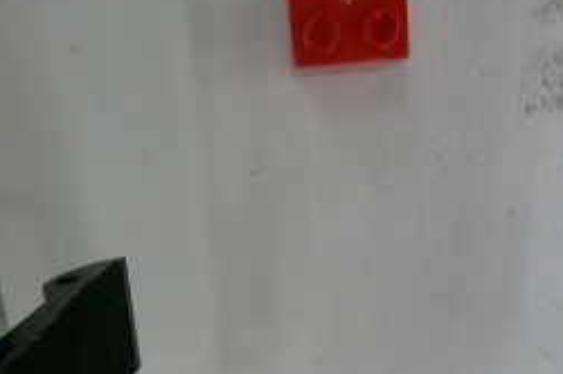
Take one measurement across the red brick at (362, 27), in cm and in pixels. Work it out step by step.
Physical span ≈ 3.6 cm
Opposite edges: (291, 27), (406, 27)
Span in the image = 406 − 291 = 115 px
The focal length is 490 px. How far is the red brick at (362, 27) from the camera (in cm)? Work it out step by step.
Depth = focal length × physical span ÷ span in the image = 490 × 3.6 ÷ 115 = 15.3 cm
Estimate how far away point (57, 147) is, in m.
0.171
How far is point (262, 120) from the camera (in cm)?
17.4
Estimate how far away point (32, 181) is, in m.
0.173
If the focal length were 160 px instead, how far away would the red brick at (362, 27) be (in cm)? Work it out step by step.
Depth = focal length × physical span ÷ span in the image = 160 × 3.6 ÷ 115 = 5.0 cm
